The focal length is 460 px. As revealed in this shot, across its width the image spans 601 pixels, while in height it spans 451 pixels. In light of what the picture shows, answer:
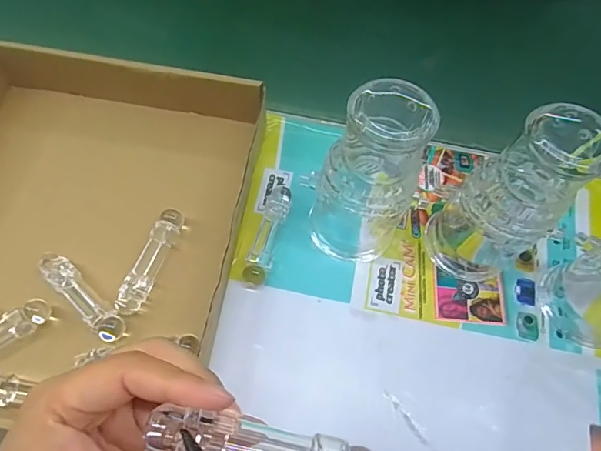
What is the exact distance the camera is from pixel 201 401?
0.180m

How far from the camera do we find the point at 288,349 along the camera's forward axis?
392 millimetres

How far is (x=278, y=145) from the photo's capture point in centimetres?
46.8

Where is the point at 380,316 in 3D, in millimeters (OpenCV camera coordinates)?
(69, 79, 402)

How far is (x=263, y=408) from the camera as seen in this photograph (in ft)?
1.211

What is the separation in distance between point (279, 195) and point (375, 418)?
20.6cm

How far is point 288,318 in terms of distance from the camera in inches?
15.76

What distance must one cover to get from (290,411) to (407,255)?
0.171 metres

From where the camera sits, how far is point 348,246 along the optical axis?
426 mm

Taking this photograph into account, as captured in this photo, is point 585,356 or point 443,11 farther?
point 443,11

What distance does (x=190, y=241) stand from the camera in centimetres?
41.7

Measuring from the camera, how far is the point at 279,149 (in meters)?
0.466

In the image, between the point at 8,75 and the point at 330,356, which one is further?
the point at 8,75

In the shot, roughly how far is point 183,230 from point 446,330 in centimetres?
24.8

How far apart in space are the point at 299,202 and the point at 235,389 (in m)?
0.174

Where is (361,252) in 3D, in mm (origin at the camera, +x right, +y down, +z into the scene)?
(56, 24, 423)

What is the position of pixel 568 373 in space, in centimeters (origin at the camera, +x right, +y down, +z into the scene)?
(22.4, 12.4, 38.8)

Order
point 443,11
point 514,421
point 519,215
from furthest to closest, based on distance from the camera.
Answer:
point 443,11 → point 514,421 → point 519,215

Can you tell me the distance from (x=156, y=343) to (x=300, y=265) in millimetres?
220

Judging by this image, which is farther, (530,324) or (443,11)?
(443,11)

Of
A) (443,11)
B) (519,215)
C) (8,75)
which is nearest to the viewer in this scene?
(519,215)

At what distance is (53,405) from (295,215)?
28.0 centimetres

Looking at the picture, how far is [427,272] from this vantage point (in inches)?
16.55
